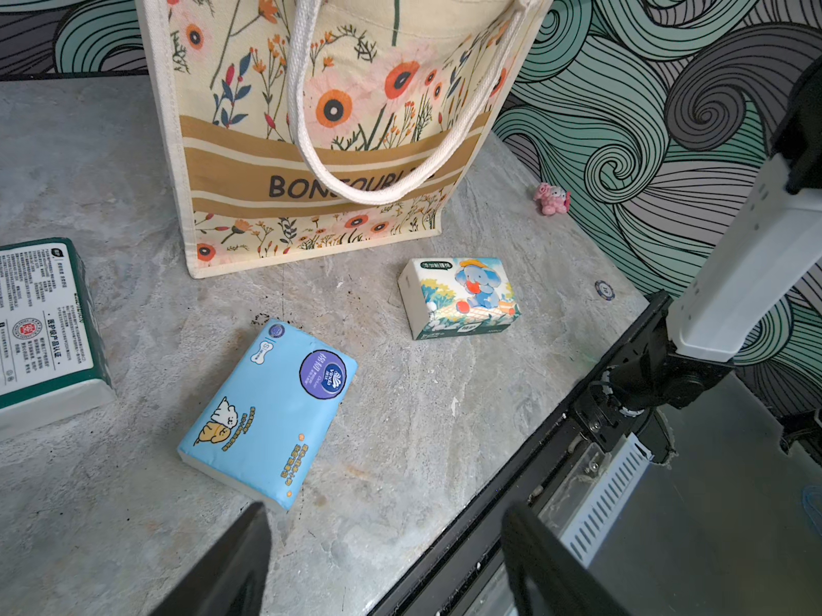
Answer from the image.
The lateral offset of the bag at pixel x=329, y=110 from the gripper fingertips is 4.5 cm to the left.
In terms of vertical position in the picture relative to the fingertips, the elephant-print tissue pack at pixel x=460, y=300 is further up.
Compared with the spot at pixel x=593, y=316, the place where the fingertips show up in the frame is lower.
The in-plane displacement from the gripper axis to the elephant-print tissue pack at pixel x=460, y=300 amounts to 9.1 cm to the right and 9.1 cm down.
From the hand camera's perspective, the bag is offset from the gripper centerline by 10.0 cm up.
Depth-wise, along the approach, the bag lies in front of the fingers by 25.2 cm.
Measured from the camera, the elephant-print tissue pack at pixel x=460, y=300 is 42.8 cm away.
